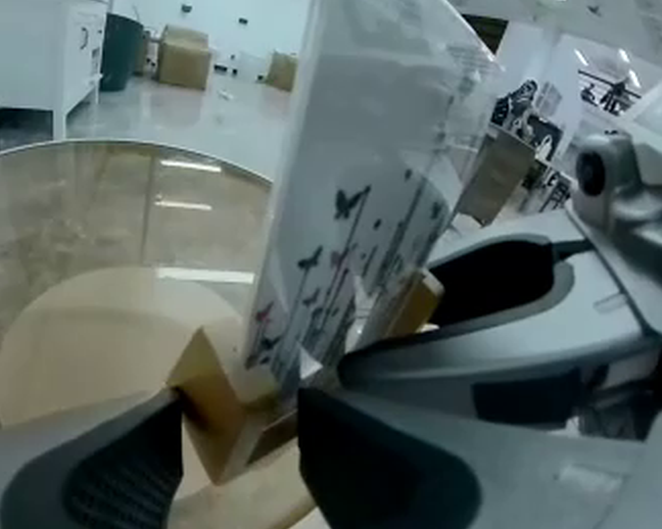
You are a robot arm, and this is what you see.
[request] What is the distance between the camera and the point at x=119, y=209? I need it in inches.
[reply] 18.1 in
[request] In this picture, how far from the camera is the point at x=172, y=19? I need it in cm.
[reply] 345.4 cm
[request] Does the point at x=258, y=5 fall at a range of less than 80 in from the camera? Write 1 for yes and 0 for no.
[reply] 0
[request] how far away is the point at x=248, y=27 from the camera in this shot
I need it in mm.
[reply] 3986 mm
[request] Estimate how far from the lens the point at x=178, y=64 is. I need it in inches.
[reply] 101.1 in
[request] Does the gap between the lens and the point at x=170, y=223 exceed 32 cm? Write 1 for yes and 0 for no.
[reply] 1
